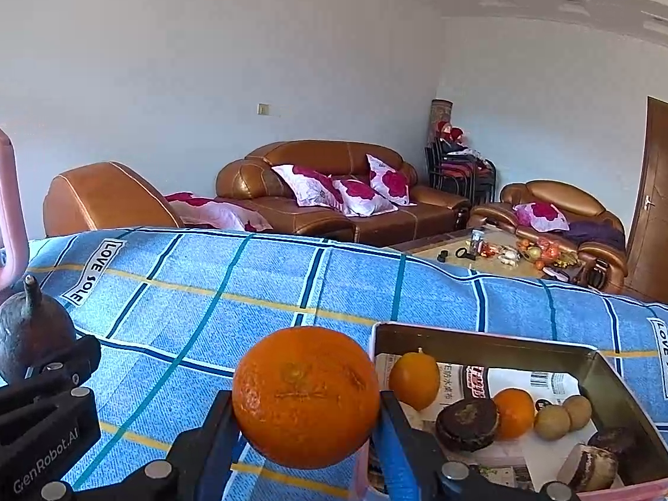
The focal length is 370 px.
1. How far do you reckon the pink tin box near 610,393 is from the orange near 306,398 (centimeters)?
26.3 centimetres.
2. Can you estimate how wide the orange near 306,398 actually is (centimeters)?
4.2 centimetres.
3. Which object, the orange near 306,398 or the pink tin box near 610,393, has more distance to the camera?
The pink tin box.
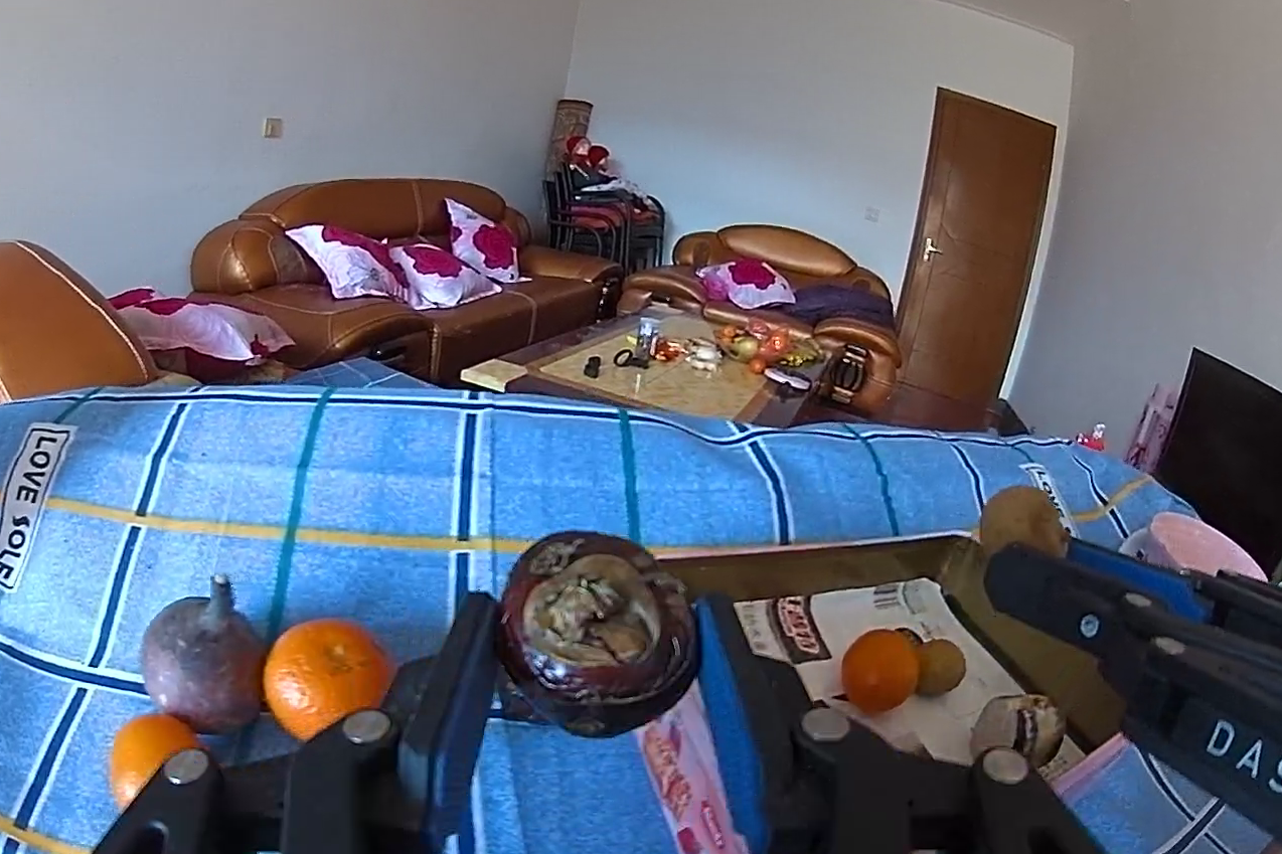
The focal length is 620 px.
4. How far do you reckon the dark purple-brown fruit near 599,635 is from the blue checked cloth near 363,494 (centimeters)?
19.5 centimetres.
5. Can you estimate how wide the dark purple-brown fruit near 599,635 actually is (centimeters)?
3.5 centimetres.
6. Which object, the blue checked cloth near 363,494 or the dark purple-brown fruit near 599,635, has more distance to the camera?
The blue checked cloth.
